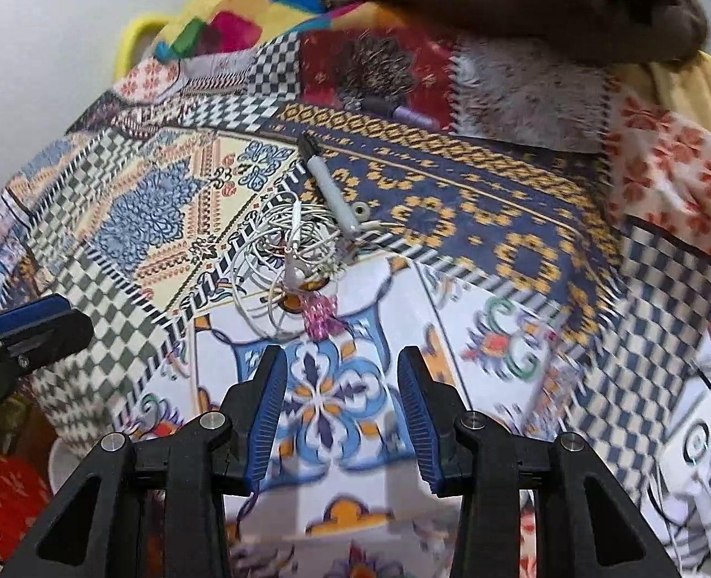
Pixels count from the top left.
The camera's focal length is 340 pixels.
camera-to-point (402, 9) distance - 273 mm
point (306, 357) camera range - 179 mm
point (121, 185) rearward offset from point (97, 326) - 86 mm
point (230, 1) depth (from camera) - 441 mm
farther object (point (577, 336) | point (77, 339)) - point (577, 336)
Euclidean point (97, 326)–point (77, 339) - 134 mm
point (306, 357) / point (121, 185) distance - 299 mm
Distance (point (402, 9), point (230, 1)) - 416 mm
